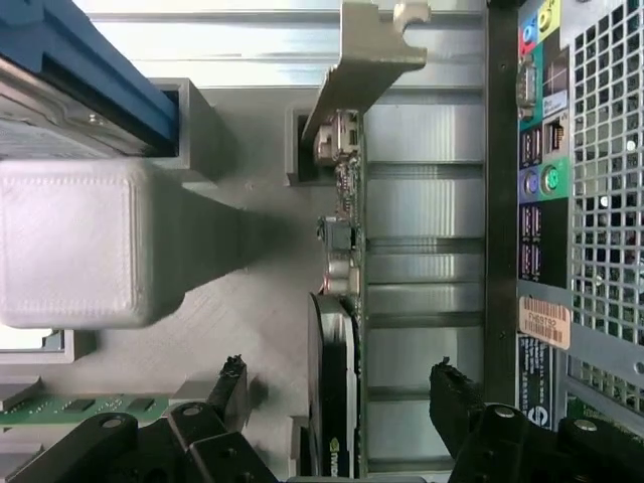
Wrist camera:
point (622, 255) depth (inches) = 5.1
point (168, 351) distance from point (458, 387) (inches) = 5.9
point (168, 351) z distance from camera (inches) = 8.1
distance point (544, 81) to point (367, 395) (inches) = 6.9
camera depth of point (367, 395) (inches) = 8.4
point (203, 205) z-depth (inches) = 4.3
